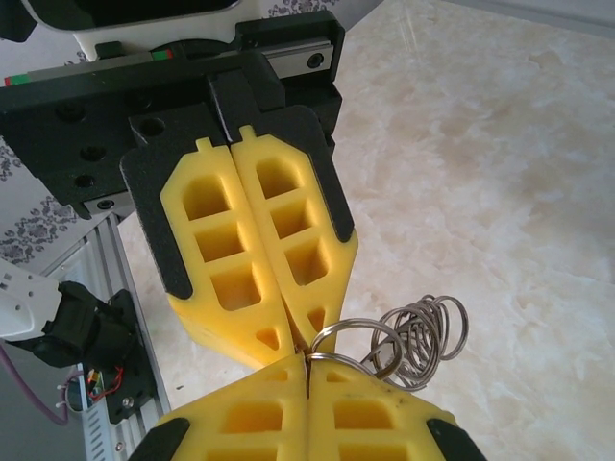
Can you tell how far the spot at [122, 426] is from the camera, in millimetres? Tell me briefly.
470 millimeters or so.
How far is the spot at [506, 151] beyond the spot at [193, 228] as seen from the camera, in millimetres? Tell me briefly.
Just about 352 millimeters.
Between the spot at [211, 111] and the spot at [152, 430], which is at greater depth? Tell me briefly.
Farther: the spot at [211, 111]
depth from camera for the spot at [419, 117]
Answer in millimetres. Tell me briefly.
Roughly 528 millimeters.
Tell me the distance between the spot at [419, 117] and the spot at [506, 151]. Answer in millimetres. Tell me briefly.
It comes to 134 millimeters.
